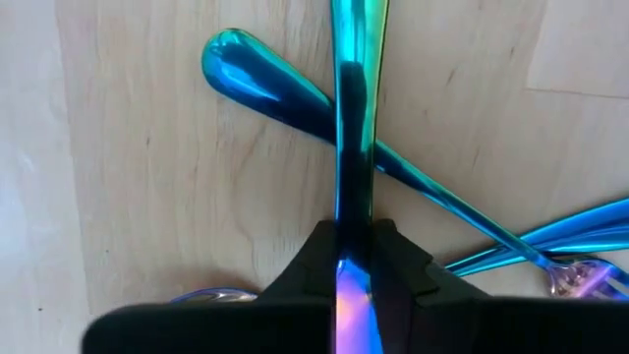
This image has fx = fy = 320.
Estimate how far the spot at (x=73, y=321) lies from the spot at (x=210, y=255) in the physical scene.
2.2 inches
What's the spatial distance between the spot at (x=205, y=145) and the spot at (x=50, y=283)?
2.8 inches
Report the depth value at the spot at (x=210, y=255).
4.0 inches
